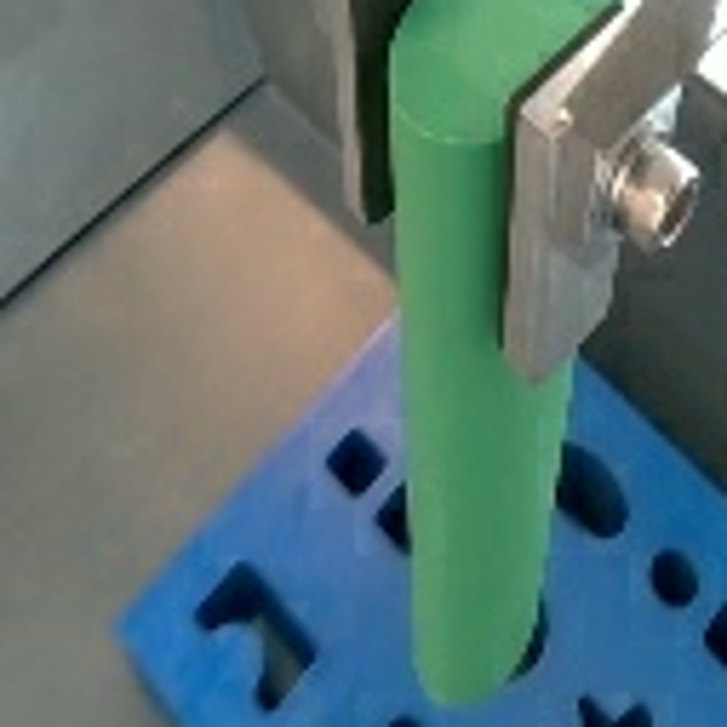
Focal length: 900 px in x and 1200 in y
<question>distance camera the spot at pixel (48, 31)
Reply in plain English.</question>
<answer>It's roughly 542 mm from the lens.</answer>
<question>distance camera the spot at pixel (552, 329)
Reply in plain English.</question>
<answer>It's roughly 130 mm from the lens.</answer>
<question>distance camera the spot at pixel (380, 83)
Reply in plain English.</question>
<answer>It's roughly 140 mm from the lens.</answer>
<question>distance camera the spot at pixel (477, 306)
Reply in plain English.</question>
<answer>It's roughly 140 mm from the lens.</answer>
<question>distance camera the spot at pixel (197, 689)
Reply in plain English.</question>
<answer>It's roughly 380 mm from the lens.</answer>
